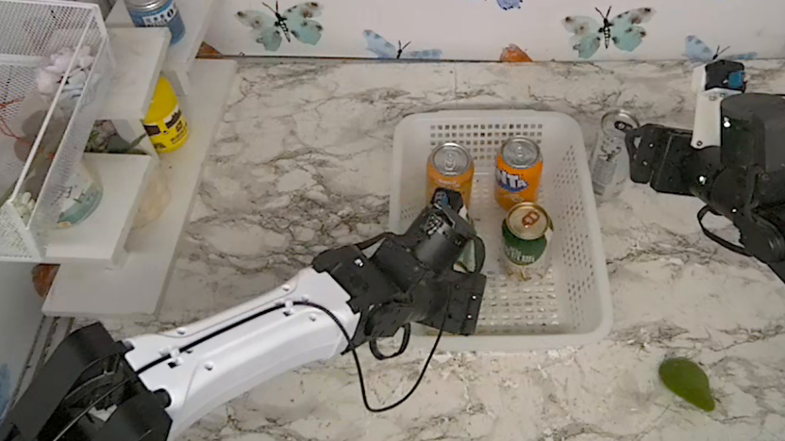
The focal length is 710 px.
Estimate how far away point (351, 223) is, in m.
1.030
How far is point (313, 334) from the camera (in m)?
0.547
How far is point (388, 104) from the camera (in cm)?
117.7
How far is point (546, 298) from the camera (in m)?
0.953
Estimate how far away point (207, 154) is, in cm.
109.4
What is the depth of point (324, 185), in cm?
107.5
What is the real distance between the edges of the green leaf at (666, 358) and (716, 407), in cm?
7.6
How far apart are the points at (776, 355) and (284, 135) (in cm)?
76.7
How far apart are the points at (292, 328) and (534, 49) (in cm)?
79.7
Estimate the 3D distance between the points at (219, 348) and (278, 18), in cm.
79.6
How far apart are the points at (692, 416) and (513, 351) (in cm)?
22.4
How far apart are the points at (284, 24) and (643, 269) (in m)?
0.703
